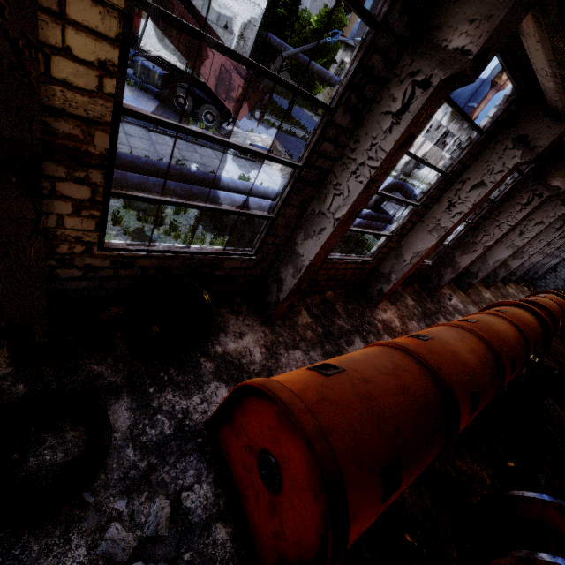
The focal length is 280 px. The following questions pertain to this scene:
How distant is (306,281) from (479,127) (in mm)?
5247

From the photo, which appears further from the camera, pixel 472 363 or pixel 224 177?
pixel 224 177

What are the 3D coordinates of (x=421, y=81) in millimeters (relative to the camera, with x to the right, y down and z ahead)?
(1950, -2817, 3963)

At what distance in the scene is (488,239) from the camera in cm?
1096

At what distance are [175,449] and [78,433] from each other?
132 cm

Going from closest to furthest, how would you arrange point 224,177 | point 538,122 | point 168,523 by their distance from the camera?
point 168,523, point 538,122, point 224,177

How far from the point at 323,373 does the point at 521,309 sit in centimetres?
1090

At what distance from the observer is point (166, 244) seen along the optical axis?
505 cm

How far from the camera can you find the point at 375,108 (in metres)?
4.51

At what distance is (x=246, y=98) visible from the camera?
47.5 ft

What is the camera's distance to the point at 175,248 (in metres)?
4.97

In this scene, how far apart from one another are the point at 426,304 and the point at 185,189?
10.5 meters

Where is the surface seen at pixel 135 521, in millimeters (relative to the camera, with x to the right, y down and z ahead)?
(-1813, 2945, 3484)

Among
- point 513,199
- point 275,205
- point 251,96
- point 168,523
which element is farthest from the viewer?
point 251,96

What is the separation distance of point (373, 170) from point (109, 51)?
3.66 meters

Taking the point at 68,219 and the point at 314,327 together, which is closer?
the point at 68,219

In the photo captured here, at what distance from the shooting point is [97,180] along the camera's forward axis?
350 cm

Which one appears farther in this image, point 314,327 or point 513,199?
point 513,199

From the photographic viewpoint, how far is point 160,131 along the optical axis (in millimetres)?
12453

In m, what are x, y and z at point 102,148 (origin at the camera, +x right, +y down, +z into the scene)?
(-2.08, -1.55, 3.27)

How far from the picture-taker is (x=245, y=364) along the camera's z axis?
5.77 m

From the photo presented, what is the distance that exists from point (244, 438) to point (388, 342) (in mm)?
3085

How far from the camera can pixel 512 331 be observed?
814cm
